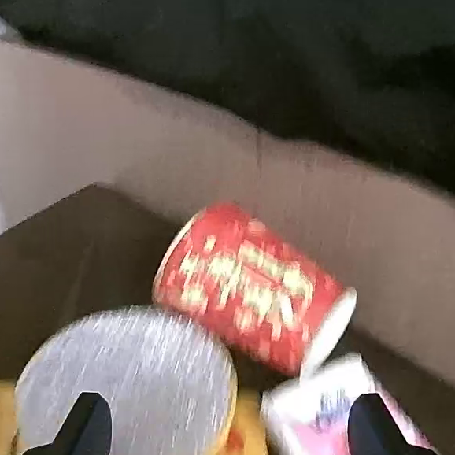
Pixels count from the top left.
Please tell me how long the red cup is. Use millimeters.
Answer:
94 millimeters
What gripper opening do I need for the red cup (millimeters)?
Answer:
58 millimeters
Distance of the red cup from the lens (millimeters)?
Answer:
234 millimeters
